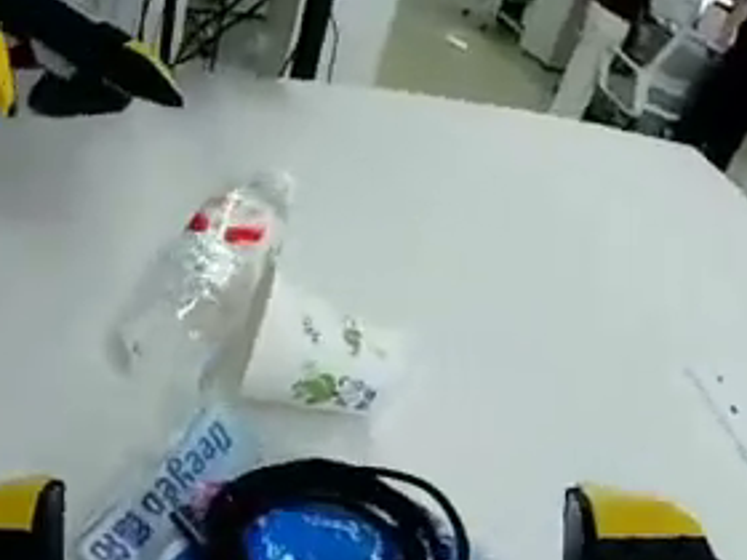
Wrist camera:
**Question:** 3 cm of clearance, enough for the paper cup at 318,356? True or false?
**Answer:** false

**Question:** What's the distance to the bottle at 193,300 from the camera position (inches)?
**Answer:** approximately 10.9 in

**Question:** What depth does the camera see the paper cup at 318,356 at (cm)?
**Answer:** approximately 26.4 cm

